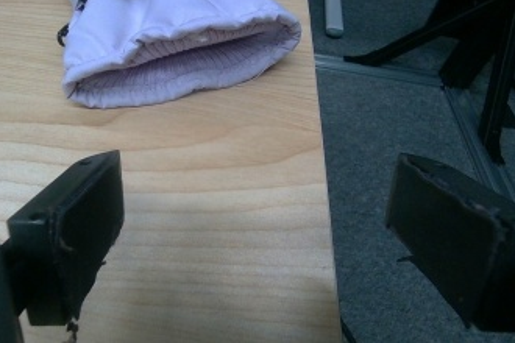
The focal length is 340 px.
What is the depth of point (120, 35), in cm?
14.9
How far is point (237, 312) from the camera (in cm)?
10.8
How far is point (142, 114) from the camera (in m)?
0.160
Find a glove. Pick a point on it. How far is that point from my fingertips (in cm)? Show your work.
Where the fingertips would meet: at (247, 181), depth ≈ 11.2 cm
Glove: at (177, 31), depth ≈ 14.4 cm
Forward = object depth - fingertip depth = 14.4 - 11.2 = 3.2 cm
Right of the fingertips ≈ -2.7 cm
Down from the fingertips ≈ -6.1 cm
Distance = sqrt(forward^2 + right^2 + down^2) = sqrt(3.2^2 + (-2.7)^2 + (-6.1)^2) = 7.4 cm
